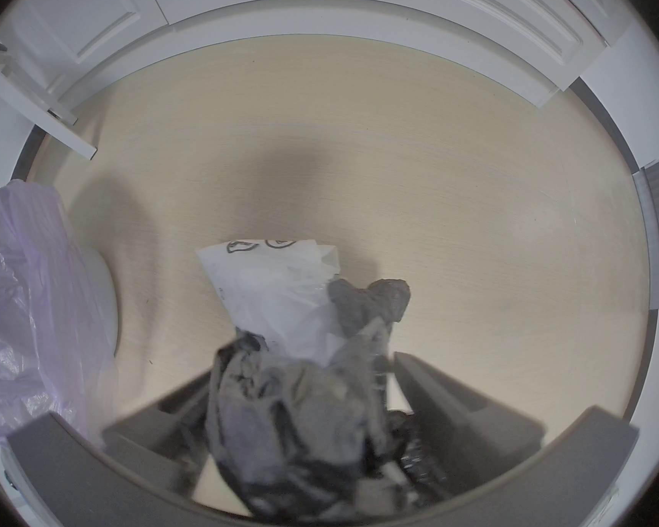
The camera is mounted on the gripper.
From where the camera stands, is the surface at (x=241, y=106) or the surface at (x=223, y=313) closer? the surface at (x=223, y=313)
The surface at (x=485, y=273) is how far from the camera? ~188 mm
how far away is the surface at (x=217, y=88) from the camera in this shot ~207 mm
